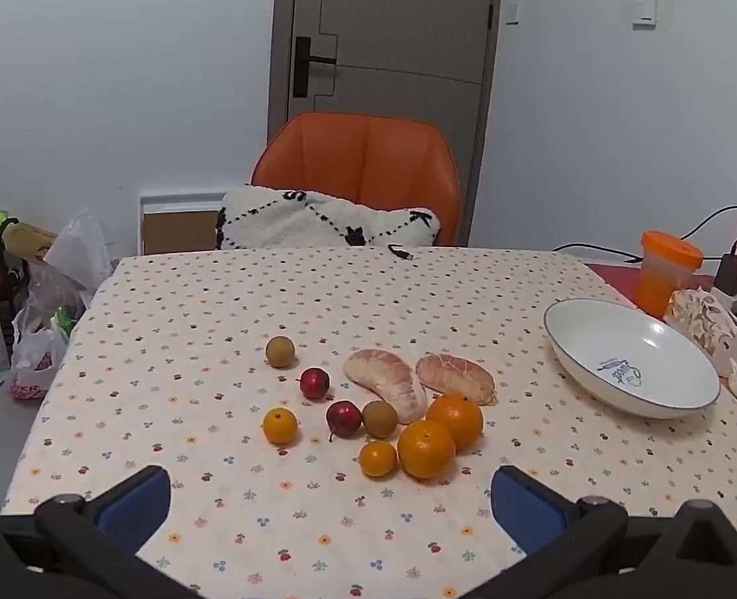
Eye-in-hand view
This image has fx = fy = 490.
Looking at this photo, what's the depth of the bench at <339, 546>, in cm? Estimated at 25.2 cm.
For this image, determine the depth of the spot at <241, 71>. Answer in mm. Around 1579 mm.
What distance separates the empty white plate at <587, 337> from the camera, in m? The empty white plate at <587, 337> sits about 0.497 m away.
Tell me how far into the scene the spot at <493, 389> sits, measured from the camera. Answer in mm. It's roughly 394 mm from the lens.
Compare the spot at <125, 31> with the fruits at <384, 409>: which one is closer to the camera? Closer: the fruits at <384, 409>
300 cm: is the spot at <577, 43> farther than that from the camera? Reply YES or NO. NO.
